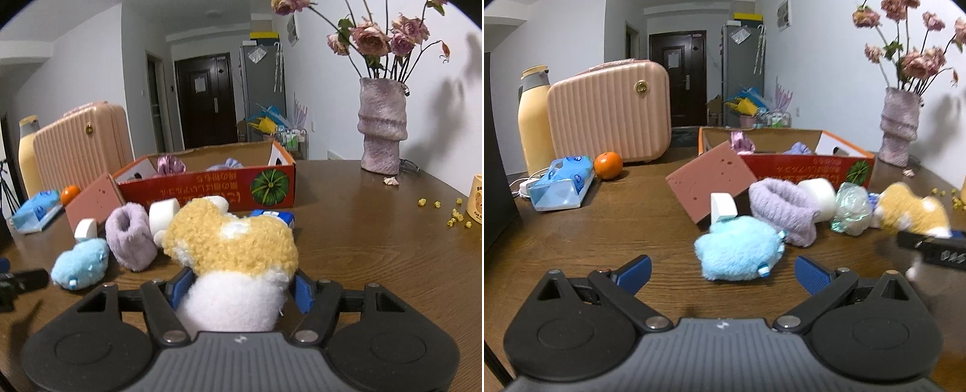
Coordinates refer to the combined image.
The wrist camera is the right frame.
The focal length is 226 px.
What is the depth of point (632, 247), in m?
0.26
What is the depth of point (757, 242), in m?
0.21
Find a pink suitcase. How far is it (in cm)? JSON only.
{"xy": [610, 111], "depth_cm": 42.8}
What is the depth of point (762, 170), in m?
0.35
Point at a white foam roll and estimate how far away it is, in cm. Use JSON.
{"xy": [820, 196], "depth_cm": 26.4}
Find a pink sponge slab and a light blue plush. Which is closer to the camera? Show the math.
Pink sponge slab: at (706, 181), depth ≈ 28.9 cm
Light blue plush: at (737, 247), depth ≈ 20.7 cm
Compare the depths: 20.7 < 28.9
Answer: light blue plush
